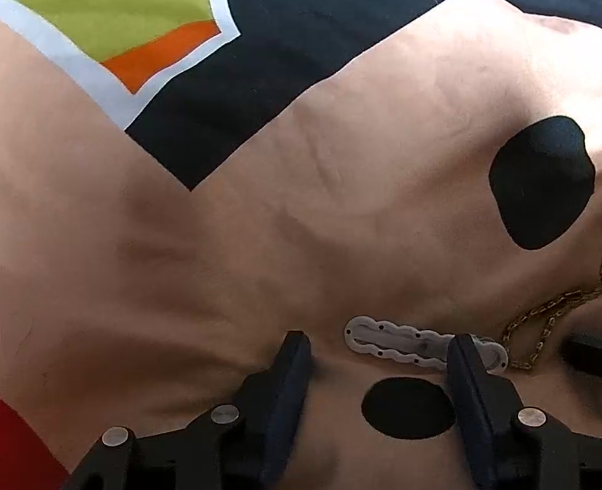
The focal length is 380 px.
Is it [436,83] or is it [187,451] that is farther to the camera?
[436,83]

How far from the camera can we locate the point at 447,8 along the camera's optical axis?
156 mm

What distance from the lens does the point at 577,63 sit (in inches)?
6.50

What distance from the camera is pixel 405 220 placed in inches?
5.45

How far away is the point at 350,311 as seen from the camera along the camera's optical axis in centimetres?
12.8

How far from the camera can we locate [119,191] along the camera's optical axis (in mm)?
123

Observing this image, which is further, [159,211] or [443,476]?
[159,211]

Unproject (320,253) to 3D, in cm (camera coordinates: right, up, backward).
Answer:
(0.7, -0.3, -13.3)

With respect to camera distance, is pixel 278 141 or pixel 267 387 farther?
pixel 278 141

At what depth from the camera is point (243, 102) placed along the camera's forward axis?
139 millimetres

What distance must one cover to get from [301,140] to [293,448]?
0.108 metres

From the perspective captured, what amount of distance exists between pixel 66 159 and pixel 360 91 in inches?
4.78

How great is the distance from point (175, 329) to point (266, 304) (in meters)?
0.032

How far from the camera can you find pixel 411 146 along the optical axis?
0.151m

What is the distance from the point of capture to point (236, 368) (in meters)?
0.108

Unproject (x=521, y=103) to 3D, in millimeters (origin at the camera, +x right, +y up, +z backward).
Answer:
(111, 75, -162)

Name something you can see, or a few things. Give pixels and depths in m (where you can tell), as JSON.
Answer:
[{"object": "white scalloped strip", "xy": [418, 345], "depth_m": 0.118}, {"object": "gold chain", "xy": [565, 307]}, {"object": "patterned bedspread", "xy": [313, 140], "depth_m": 0.144}]

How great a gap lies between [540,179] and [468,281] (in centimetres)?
7.3
